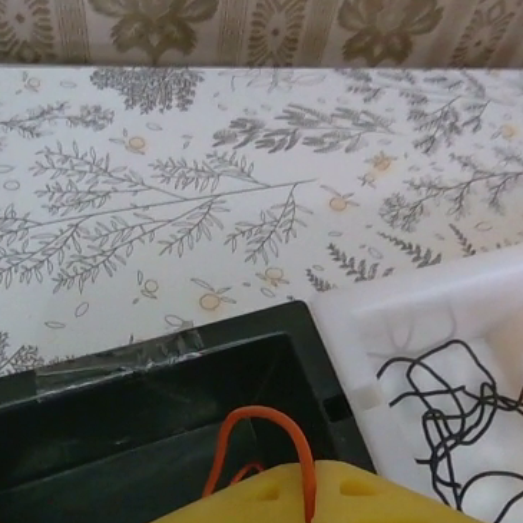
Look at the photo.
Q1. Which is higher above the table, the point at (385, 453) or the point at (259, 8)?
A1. The point at (385, 453) is higher.

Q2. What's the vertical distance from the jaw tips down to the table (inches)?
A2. The tips are 5.0 inches up.

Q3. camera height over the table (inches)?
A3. The camera is at 8.8 inches.

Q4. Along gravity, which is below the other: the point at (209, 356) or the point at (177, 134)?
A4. The point at (177, 134) is lower.

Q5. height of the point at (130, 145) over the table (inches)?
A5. It's 0.0 inches up.

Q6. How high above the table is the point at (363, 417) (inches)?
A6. Its height is 3.1 inches.

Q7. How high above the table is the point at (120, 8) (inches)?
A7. Its height is 0.7 inches.

